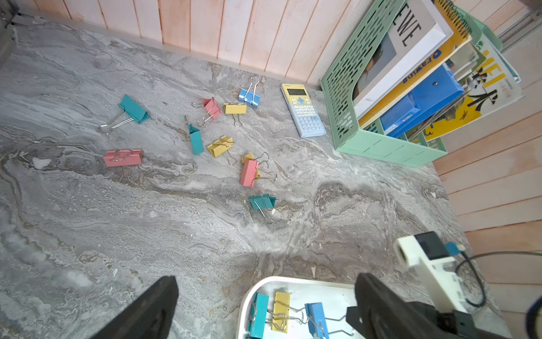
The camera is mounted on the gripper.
Input: Would shifting the gripper slightly rightward, as seen by the camera, bring it nearer to the teal binder clip located at (x=138, y=114)?
Output: no
Input: Would the teal binder clip located at (x=138, y=114) have to move leftward in the picture to reach its centre?
Output: no
Input: If they were matching objects, which would take up fewer pixels in this wrist-camera shot, the calculator located at (x=309, y=125) or the pink clip located at (x=125, y=157)?
Output: the calculator
Input: If the wrist camera were rolled a full turn about its viewing axis before the shot, which side of the pink clip located at (x=125, y=157) would the yellow clip located at (x=223, y=144) appear on, left or right?
Output: right
Input: After mirroring the image left-to-right, would the calculator located at (x=309, y=125) sit to the left or right of the yellow clip located at (x=223, y=144)?
Output: left
Input: Suppose the calculator located at (x=309, y=125) and the pink clip located at (x=125, y=157) swapped spots. In the image, which side of the pink clip located at (x=125, y=157) would the calculator located at (x=309, y=125) then be on: left or right?
Output: left
